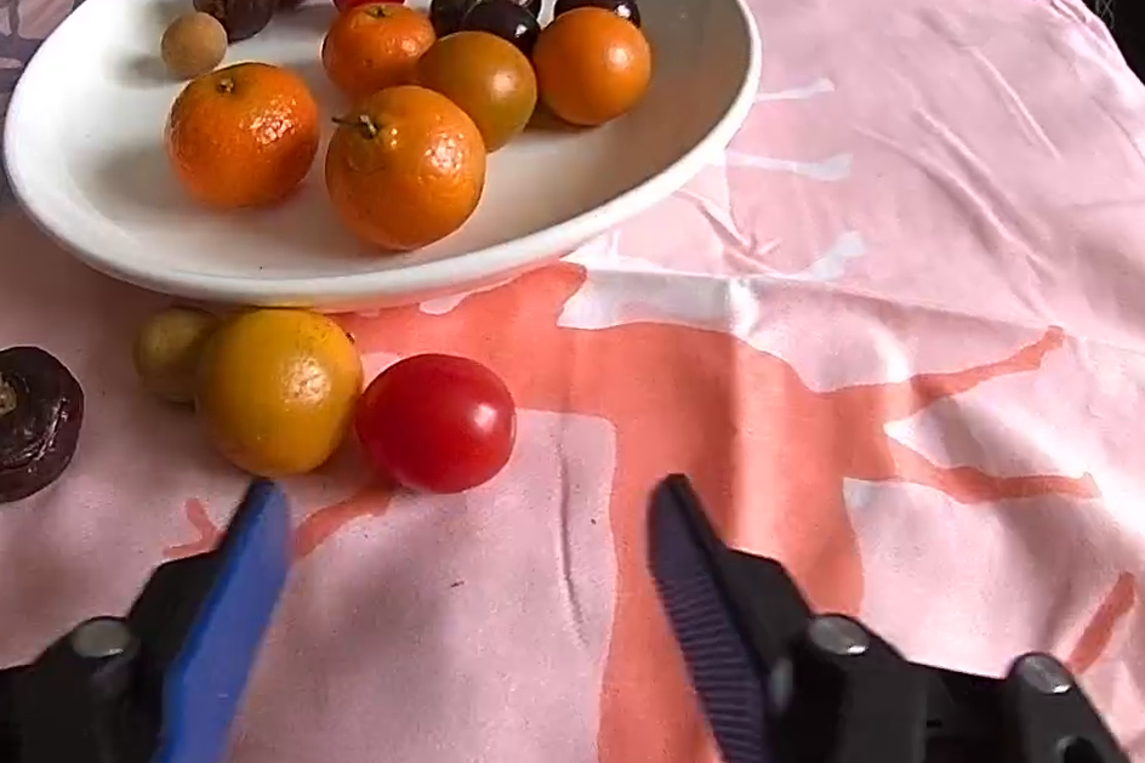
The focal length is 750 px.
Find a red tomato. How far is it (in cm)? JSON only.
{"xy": [436, 423], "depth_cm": 14.6}
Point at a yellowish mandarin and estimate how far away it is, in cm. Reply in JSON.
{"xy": [278, 391], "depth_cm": 14.6}
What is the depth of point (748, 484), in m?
0.153
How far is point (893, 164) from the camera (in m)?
0.218
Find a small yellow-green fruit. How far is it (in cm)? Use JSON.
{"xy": [169, 351], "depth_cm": 16.2}
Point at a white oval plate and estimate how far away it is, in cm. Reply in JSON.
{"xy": [94, 166], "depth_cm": 22.4}
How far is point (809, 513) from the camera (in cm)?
14.6
